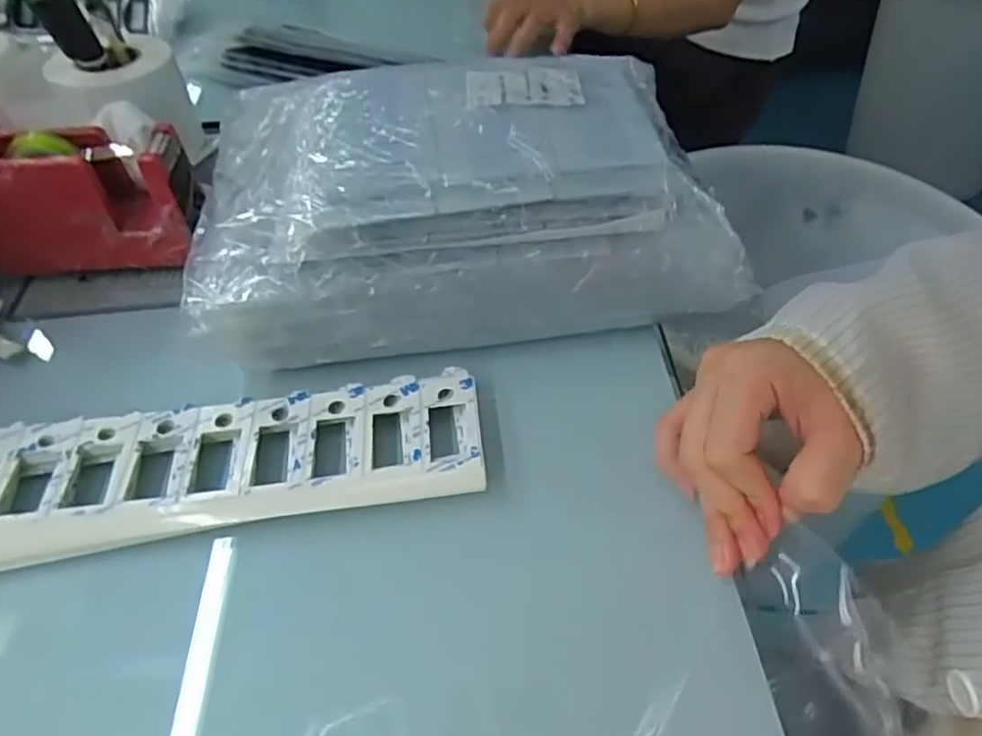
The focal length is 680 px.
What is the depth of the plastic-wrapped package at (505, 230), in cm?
41.9
